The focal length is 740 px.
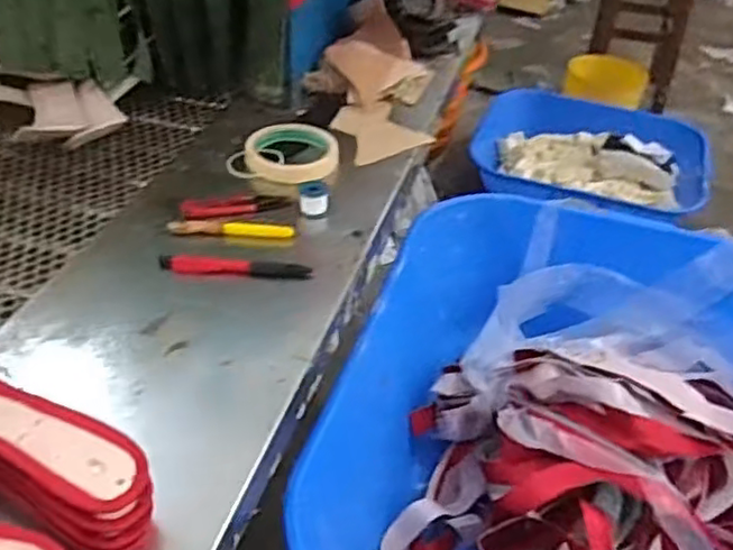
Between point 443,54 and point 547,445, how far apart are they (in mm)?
555

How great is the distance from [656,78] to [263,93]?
2.021 metres

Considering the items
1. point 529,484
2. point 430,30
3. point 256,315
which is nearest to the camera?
point 256,315

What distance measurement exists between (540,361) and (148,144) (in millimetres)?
492

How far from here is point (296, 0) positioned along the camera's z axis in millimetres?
809

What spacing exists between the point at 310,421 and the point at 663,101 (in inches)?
91.40

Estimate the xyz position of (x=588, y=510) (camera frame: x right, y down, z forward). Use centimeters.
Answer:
(20.2, 21.3, 66.6)

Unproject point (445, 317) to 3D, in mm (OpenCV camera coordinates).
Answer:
(97, 52, 905)

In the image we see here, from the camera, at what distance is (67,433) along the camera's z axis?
421 millimetres

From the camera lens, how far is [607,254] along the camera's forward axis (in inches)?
35.35

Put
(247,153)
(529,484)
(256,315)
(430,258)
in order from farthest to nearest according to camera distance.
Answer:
1. (430,258)
2. (247,153)
3. (529,484)
4. (256,315)

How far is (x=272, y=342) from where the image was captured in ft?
1.862

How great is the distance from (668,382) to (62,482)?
581 millimetres

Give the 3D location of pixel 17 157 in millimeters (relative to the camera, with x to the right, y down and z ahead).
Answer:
(-377, -127, 791)

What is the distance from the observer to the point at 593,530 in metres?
0.656

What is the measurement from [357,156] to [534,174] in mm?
1347

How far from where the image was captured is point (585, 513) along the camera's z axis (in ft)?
2.178

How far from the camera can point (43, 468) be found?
0.410m

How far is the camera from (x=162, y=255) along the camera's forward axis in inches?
24.99

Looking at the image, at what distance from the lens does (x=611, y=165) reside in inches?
82.57

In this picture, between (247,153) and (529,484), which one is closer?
(529,484)

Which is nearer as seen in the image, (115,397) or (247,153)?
(115,397)

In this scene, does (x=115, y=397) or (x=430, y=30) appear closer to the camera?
(x=115, y=397)
